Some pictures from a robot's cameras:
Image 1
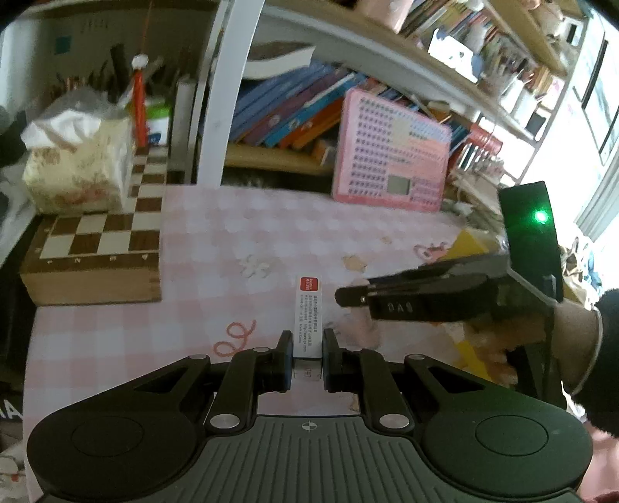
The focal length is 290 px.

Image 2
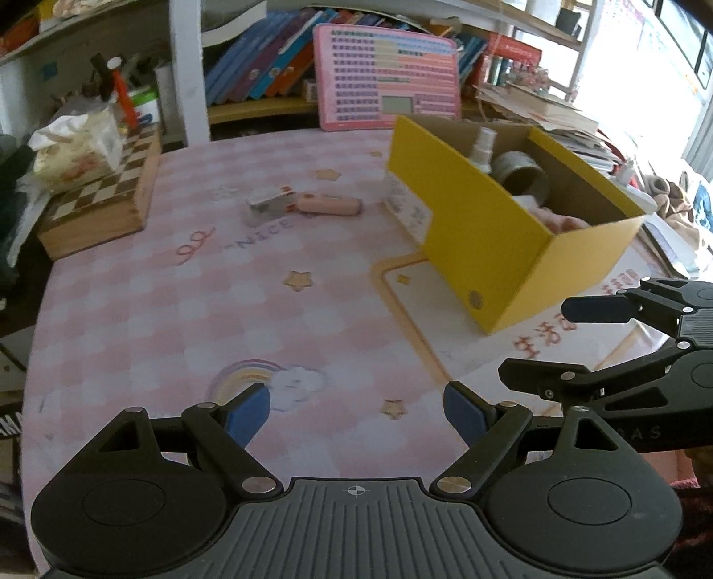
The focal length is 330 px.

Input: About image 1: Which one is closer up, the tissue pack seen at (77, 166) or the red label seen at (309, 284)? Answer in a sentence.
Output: Of the two, the tissue pack seen at (77, 166) and the red label seen at (309, 284), the one nearest the camera is the red label.
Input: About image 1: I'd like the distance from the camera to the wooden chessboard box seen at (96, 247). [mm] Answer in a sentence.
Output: The depth of the wooden chessboard box seen at (96, 247) is 211 millimetres.
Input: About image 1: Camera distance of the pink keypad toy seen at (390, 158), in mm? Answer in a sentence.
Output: Relative to the camera, the pink keypad toy seen at (390, 158) sits at a depth of 545 millimetres.
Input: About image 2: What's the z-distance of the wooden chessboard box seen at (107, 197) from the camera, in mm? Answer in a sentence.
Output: Looking through the camera, the wooden chessboard box seen at (107, 197) is about 293 millimetres away.
